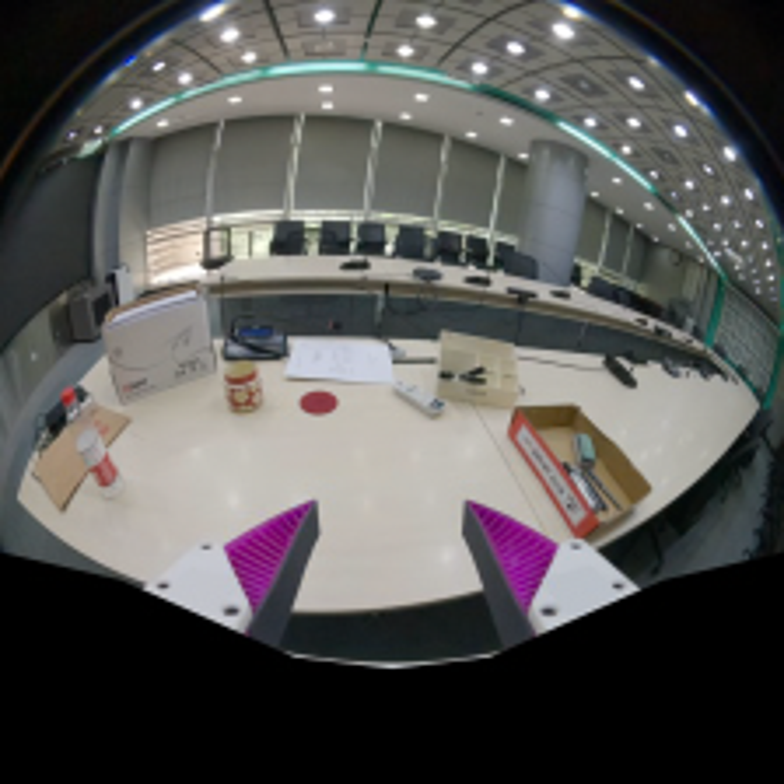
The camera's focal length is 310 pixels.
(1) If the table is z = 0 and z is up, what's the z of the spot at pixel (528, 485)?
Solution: 0 mm
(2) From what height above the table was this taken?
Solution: 425 mm
